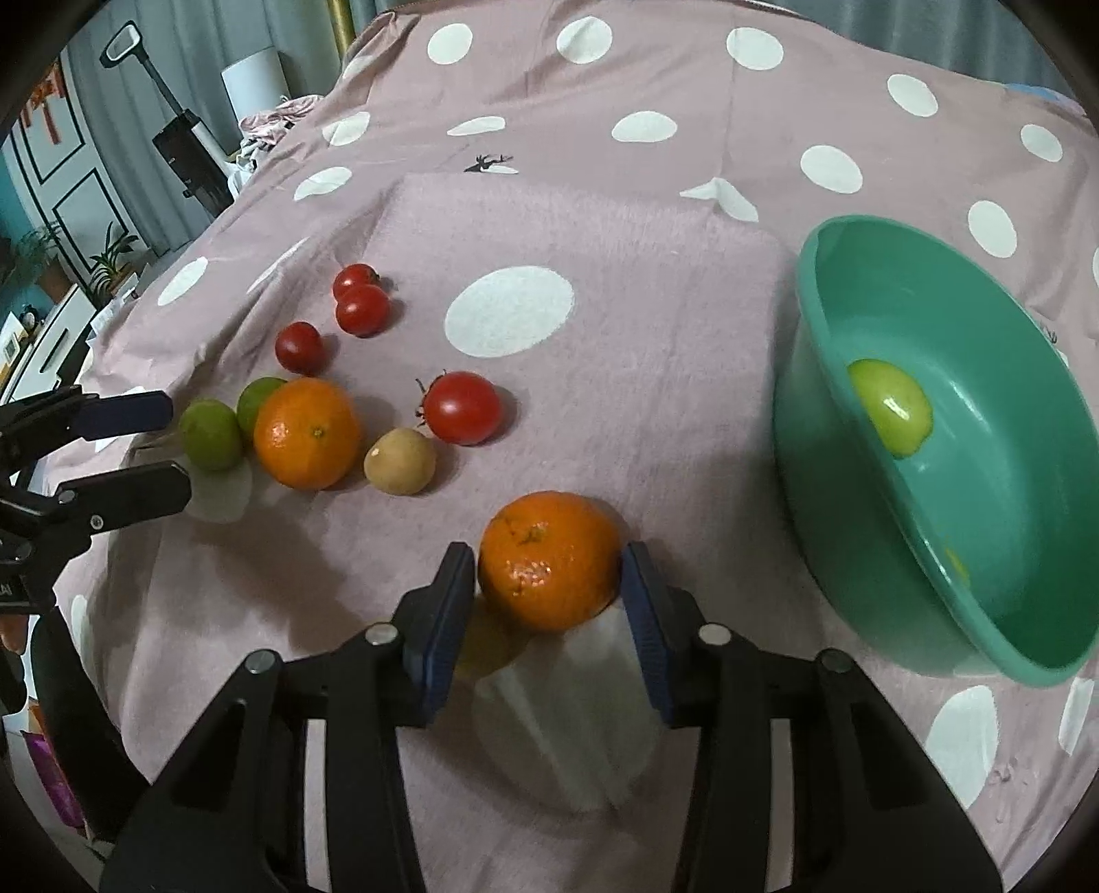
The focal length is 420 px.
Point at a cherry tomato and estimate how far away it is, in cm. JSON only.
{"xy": [463, 411], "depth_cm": 15.5}
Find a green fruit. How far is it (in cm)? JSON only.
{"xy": [207, 423], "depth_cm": 15.5}
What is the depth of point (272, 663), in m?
0.062
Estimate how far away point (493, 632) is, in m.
0.115
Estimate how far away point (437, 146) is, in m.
0.359
